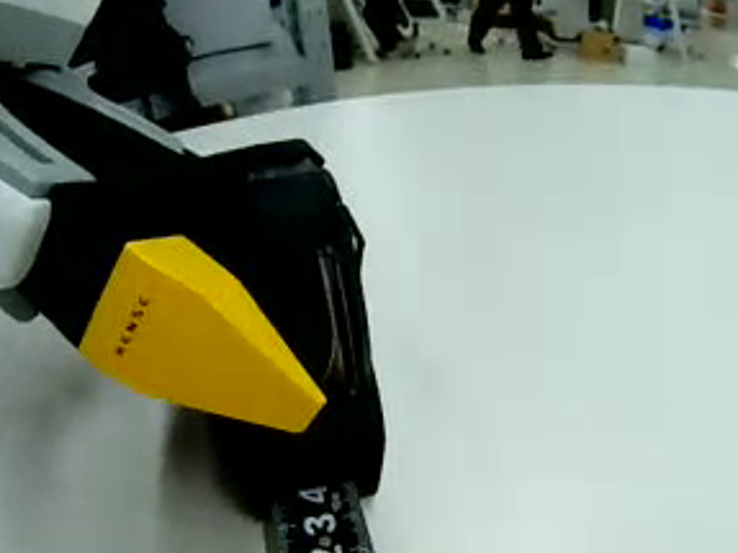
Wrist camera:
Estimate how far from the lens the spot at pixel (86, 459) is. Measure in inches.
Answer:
6.8 inches
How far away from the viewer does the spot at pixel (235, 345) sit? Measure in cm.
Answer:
10.1 centimeters
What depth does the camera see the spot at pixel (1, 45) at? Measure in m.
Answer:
0.105 meters
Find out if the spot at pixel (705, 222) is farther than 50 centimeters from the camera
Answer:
nope
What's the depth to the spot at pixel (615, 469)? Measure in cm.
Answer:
15.6 centimeters
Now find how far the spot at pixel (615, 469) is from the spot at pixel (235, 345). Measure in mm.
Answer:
128 millimeters
